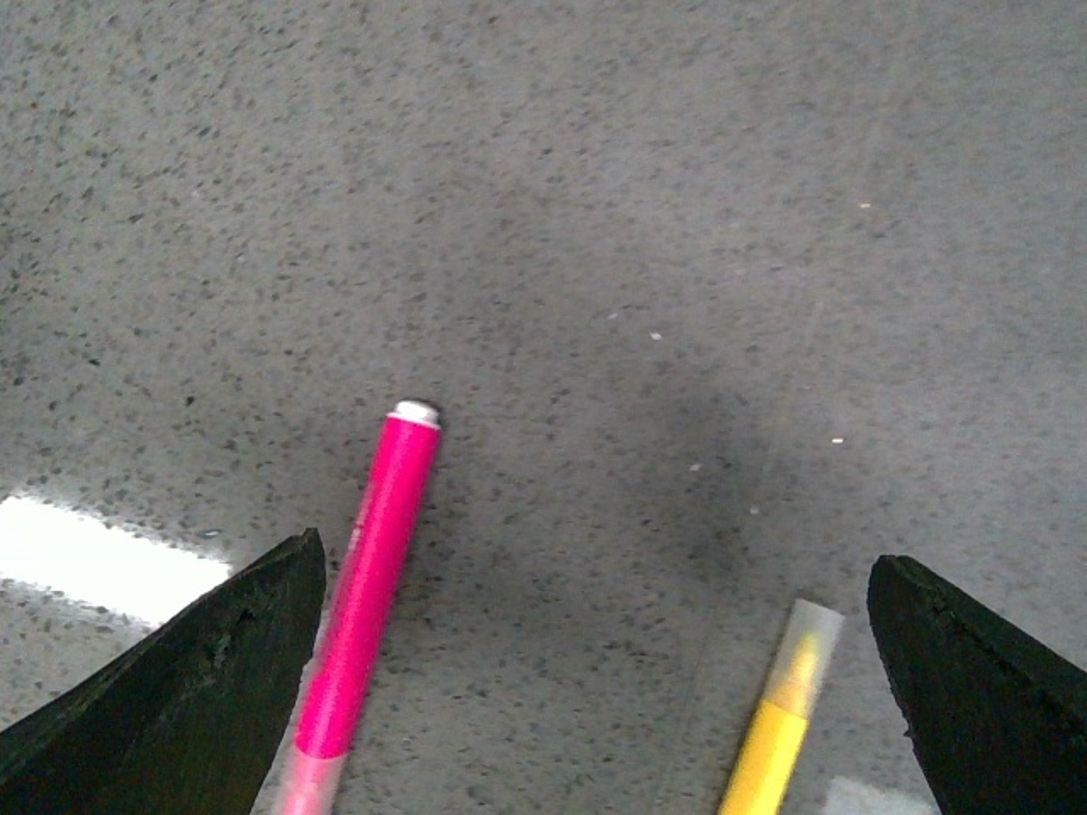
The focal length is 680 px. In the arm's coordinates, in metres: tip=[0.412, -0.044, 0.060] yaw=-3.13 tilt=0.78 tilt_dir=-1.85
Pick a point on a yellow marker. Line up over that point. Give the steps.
Yellow marker: pixel (780, 732)
Going straight down, the gripper lands at: (470, 563)
Offset right in the picture ≈ 0.098 m
Offset up in the picture ≈ -0.051 m
Picture right, in the arm's axes = (cos(yaw), sin(yaw)) = (cos(-3.13), sin(-3.13)) = (-1.000, -0.012)
Picture up, in the arm's axes = (-sin(yaw), cos(yaw)) = (0.012, -1.000)
Move = offset right * picture right + offset up * picture up = 0.098 * (-1.000, -0.012) + (-0.051) * (0.012, -1.000) = (-0.099, 0.050) m
Target = tip + move = (0.412, -0.044) + (-0.099, 0.050) = (0.313, 0.006) m
Length of the move = sqrt((-0.099)^2 + 0.050^2) = 0.111 m
Already lined up (within 0.02 m)? 0.111 >= 0.02, so no
